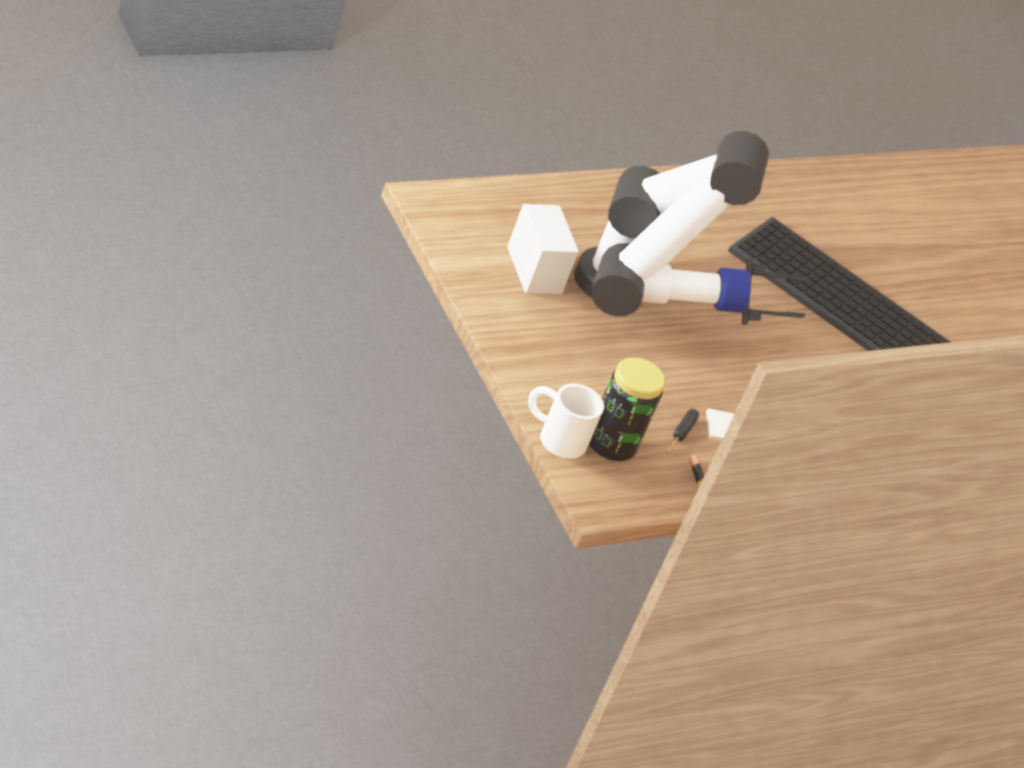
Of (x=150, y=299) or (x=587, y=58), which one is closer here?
(x=150, y=299)

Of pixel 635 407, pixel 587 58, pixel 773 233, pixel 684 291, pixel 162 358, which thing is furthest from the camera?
pixel 587 58

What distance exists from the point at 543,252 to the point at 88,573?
995 millimetres

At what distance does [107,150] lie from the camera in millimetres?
5142

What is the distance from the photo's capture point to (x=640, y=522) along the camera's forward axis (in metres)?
3.692

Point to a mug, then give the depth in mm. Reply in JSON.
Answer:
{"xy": [568, 419], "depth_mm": 3698}

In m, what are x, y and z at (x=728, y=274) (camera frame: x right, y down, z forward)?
(0.324, -0.164, 3.940)

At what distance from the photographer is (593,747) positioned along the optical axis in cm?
367.0

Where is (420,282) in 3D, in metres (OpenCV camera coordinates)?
(-0.178, -0.197, 5.123)

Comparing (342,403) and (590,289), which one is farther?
(342,403)

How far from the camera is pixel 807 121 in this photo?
5905mm

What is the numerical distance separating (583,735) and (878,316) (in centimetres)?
91.1

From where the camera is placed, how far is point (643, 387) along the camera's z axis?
367.9 cm

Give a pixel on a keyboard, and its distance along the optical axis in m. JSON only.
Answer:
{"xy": [833, 290], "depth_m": 4.178}

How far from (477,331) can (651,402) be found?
13.07 inches

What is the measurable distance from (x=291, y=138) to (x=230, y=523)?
1.098 m

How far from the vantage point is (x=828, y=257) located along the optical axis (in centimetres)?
423.7

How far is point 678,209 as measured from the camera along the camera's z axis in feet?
12.711

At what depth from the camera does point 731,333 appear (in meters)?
4.054
